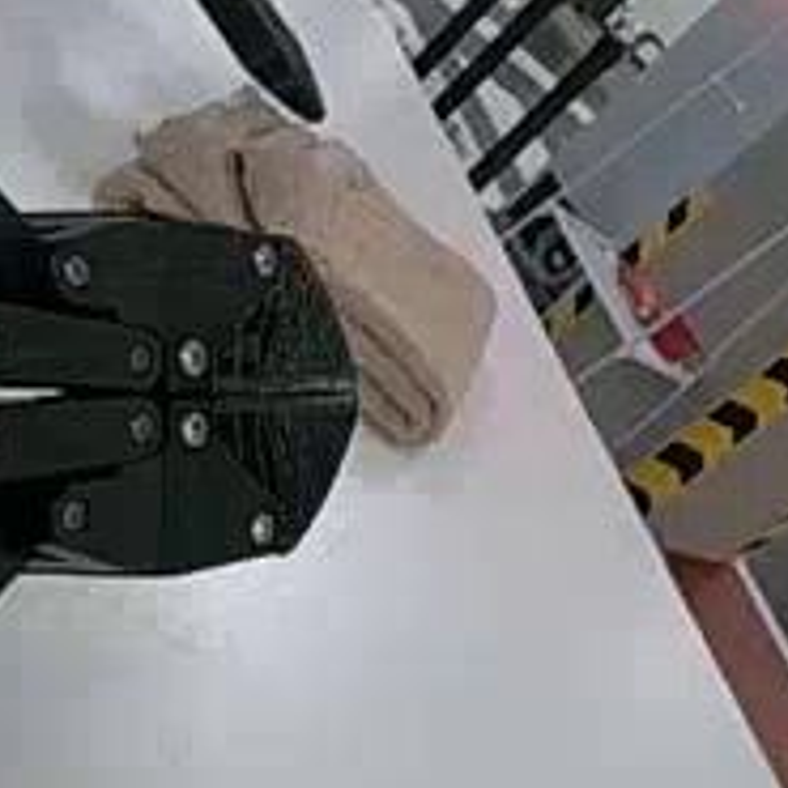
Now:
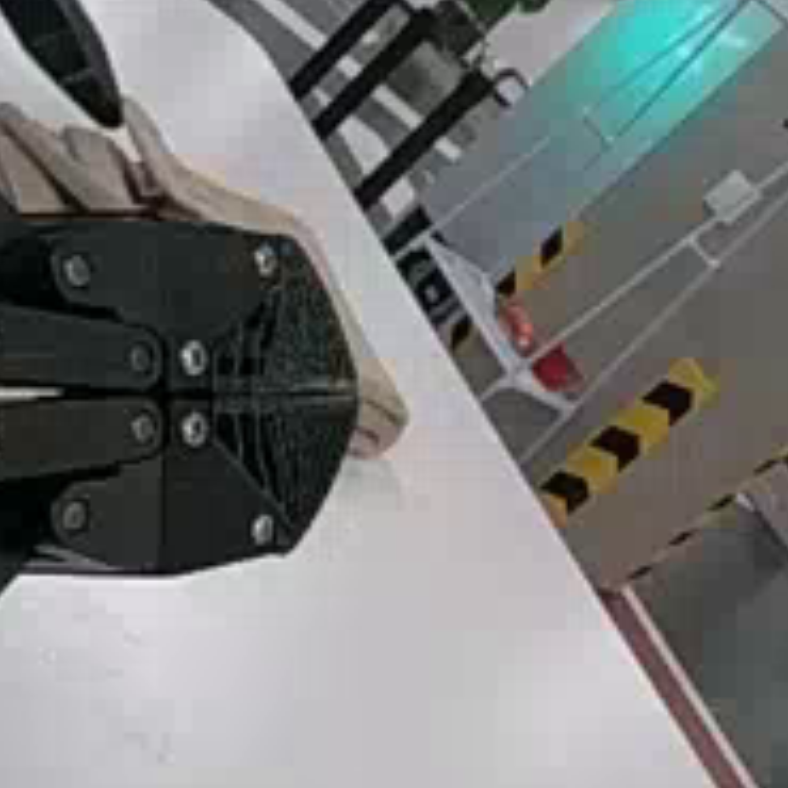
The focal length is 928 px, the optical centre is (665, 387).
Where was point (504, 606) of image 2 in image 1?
[577, 600]
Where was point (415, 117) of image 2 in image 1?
[550, 78]
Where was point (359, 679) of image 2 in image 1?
[409, 677]
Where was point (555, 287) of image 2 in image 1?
[678, 258]
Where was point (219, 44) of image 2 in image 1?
[340, 12]
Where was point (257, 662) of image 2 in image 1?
[301, 657]
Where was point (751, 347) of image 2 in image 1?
out of view
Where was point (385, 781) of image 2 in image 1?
out of view
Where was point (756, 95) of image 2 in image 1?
out of view
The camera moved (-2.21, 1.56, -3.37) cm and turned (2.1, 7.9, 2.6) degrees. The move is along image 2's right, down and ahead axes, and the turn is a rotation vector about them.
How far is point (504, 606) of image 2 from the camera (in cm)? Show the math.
Match in image 1: (577, 600)
Lens distortion: small
Corrected for the turn = (577, 600) rotated by (-2.1, -7.9, -2.6) degrees = (455, 648)
Parallax in x = 455 − 504 = -49 px
Pixels from centre = 455 − 665 = -210 px
Depth = (focal length × move right − pixels from centre × move ahead) ÷ parallax = (928 × (-2.21) − (-210) × (-3.37)) ÷ (-49) = (-2050.88 − 707.7) ÷ (-49) = -2758.58 ÷ (-49) = 56.3 cm
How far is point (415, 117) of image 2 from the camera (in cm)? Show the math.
Match in image 1: (550, 78)
Lens distortion: small
Corrected for the turn = (550, 78) rotated by (-2.1, -7.9, -2.6) degrees = (406, 116)
Parallax in x = 406 − 415 = -9 px, too small to triangulate
Estimated depth ≈ 679.7 cm
